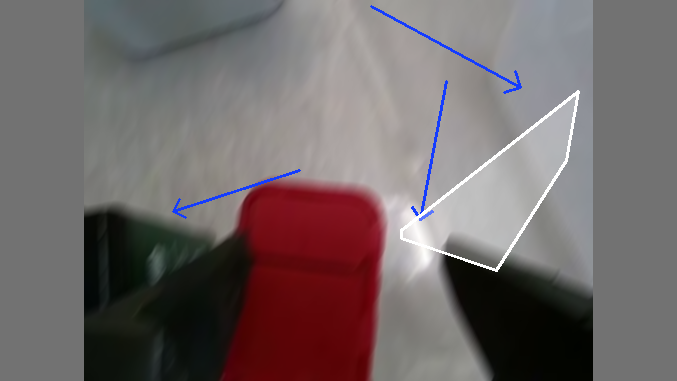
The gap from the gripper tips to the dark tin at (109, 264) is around 3 inches.
